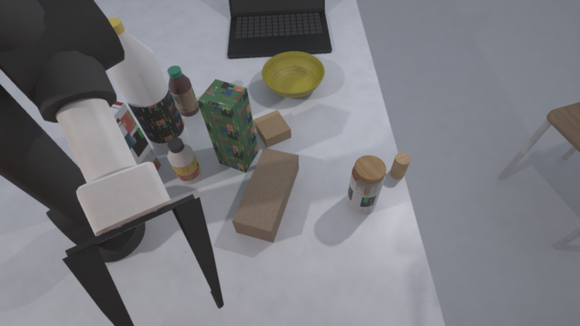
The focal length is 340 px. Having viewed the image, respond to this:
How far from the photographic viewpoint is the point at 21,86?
302mm

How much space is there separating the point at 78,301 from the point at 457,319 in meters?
1.33

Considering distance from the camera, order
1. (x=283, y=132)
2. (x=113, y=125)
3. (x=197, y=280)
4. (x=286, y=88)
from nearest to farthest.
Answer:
(x=113, y=125) < (x=197, y=280) < (x=283, y=132) < (x=286, y=88)

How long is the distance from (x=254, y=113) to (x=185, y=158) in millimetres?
246

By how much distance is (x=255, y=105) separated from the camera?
0.89 m

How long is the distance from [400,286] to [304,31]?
0.77m

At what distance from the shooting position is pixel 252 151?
0.76 m

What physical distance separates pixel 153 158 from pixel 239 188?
20.0 centimetres

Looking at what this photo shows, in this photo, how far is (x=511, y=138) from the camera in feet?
6.15

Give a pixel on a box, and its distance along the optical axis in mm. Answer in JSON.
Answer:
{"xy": [267, 195], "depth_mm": 669}

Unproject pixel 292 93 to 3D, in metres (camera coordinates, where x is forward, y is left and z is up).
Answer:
(0.834, -0.007, 0.169)

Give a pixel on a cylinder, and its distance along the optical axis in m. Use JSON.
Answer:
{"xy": [400, 165], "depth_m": 0.701}

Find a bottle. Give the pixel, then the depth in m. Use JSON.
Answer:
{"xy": [182, 92], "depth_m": 0.806}

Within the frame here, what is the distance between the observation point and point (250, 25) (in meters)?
1.07

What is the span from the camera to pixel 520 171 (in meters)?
1.75

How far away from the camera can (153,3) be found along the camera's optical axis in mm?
1190

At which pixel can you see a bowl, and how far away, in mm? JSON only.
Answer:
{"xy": [293, 74], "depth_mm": 943}

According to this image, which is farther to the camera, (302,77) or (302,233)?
(302,77)

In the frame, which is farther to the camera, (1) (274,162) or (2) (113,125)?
(1) (274,162)

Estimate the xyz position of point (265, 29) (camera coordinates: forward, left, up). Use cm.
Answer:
(105.7, 7.5, 41.2)

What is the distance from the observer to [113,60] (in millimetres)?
361
